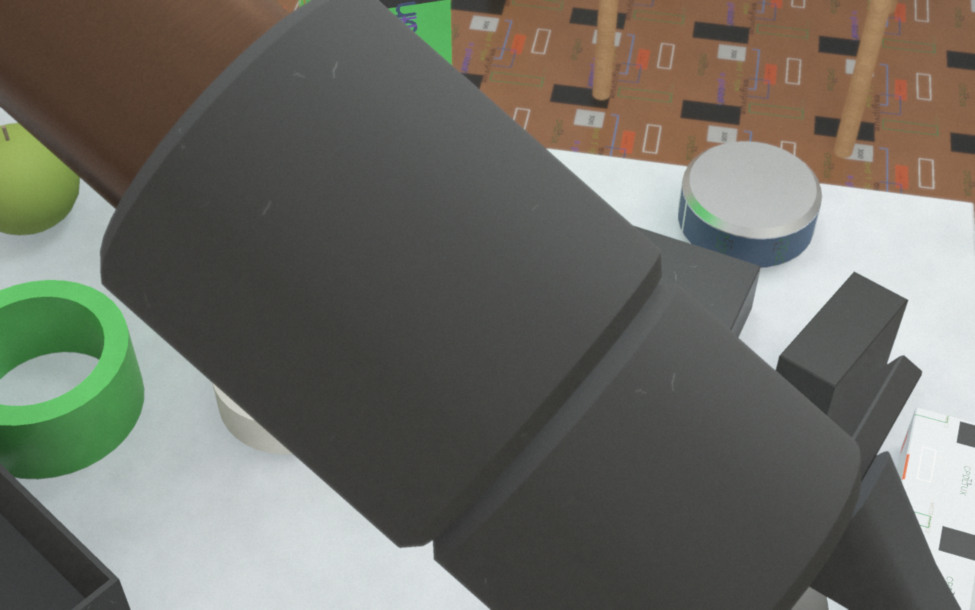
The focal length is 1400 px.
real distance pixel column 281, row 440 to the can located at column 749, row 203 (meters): 0.63
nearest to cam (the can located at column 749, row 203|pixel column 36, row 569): pixel column 36, row 569
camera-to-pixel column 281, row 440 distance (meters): 0.25
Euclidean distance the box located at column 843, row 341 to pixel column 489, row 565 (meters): 0.54
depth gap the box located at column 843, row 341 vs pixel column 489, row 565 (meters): 0.50
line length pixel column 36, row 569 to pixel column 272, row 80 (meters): 0.55
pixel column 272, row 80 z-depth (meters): 0.22
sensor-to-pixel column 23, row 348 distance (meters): 0.80
